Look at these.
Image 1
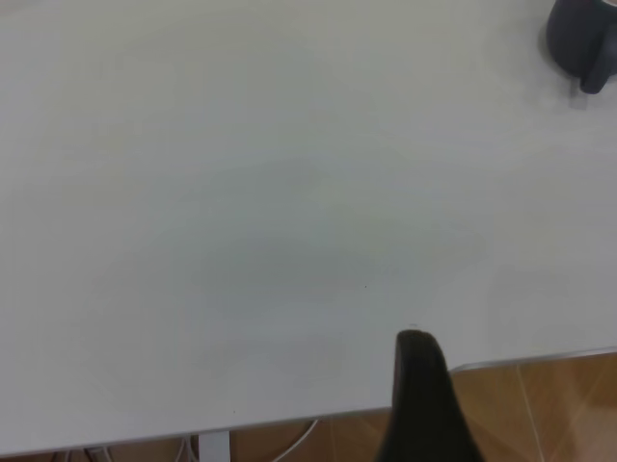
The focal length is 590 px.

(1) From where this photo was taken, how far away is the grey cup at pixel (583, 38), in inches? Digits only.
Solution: 19.2
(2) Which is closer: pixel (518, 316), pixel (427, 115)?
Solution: pixel (518, 316)
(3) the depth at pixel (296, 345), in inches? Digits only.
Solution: 17.9
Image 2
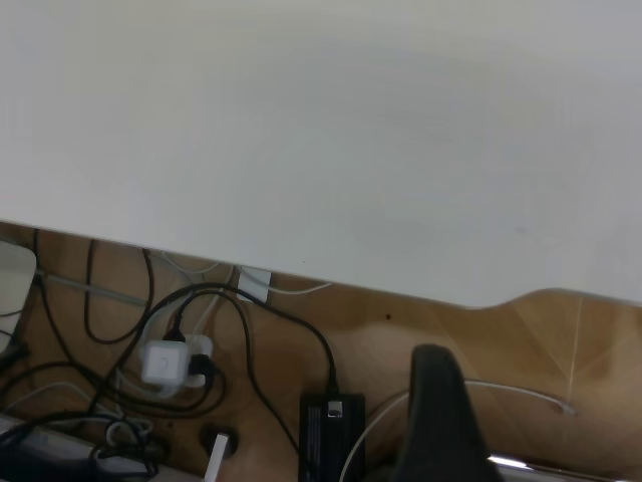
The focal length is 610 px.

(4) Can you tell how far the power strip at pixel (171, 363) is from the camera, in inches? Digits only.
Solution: 44.5
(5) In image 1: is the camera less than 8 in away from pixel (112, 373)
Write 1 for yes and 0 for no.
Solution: 0
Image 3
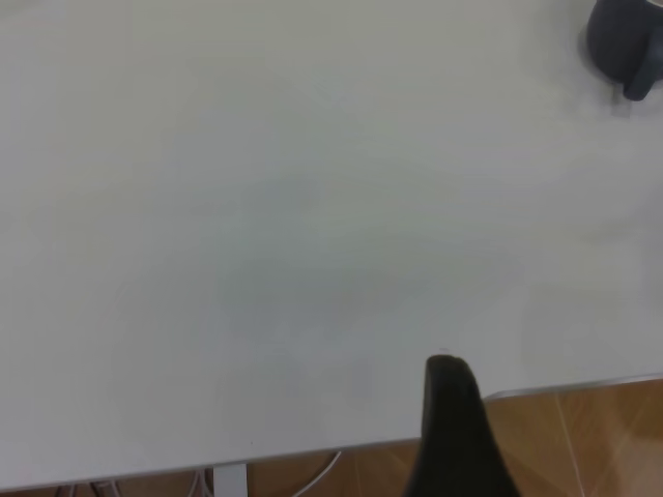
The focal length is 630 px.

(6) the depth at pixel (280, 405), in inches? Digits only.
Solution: 17.5
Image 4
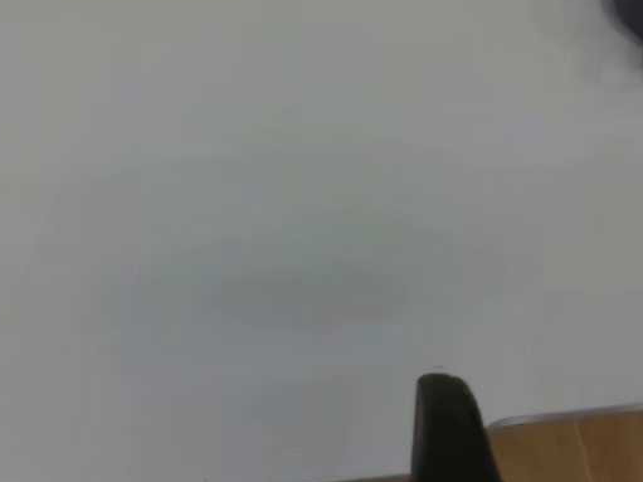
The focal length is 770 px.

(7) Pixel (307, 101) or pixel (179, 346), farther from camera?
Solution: pixel (307, 101)
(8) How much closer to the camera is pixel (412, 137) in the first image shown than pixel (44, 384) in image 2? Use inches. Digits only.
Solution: 28.3
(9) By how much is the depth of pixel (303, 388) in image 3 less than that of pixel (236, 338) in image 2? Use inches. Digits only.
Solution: 30.8
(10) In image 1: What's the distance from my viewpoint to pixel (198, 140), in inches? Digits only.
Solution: 21.3
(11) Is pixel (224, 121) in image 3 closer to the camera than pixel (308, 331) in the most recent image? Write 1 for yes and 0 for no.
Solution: 0
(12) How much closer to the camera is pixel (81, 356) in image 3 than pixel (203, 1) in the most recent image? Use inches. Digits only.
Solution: 4.9
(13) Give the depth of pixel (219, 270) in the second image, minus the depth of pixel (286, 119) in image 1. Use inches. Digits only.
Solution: 27.7
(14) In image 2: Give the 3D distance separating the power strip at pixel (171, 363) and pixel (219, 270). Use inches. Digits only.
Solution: 8.5
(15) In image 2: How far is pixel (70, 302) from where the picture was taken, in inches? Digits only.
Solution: 49.9
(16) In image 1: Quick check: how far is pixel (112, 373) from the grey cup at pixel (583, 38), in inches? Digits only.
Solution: 18.1
